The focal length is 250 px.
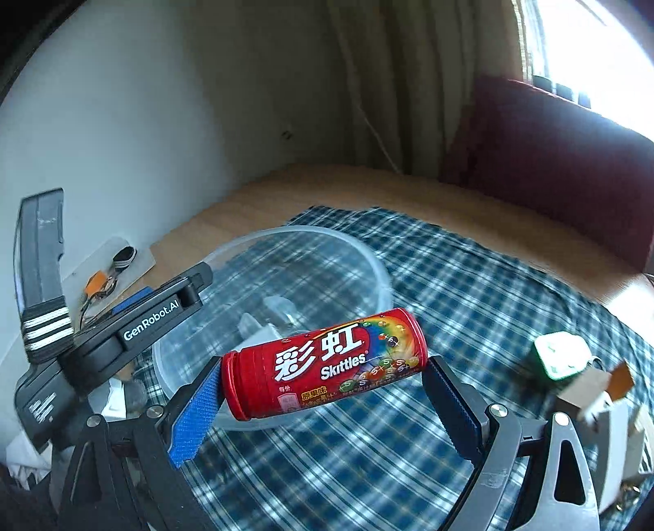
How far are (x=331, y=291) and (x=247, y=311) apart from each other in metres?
0.088

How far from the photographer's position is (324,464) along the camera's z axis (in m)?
0.134

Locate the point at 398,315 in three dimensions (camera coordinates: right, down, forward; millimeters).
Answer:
(32, 14, 111)

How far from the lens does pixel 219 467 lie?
0.442ft

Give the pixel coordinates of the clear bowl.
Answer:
(369, 262)

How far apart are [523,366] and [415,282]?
132mm

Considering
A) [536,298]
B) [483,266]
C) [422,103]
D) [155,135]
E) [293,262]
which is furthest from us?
[422,103]

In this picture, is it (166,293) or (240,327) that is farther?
(240,327)

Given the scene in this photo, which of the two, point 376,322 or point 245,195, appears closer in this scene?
point 376,322

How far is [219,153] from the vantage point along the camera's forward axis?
0.483 m

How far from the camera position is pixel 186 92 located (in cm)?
35.4

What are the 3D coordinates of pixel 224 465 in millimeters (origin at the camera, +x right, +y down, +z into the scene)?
(-75, 130, 137)

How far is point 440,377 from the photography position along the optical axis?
0.090 m

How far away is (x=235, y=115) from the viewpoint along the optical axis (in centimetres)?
46.0

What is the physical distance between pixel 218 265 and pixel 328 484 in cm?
25.7

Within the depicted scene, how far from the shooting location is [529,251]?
9.54 inches

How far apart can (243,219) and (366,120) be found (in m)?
0.455

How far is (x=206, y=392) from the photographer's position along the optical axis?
3.39 inches

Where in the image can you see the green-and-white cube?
(561, 355)

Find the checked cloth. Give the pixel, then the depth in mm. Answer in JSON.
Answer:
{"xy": [469, 286], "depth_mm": 220}
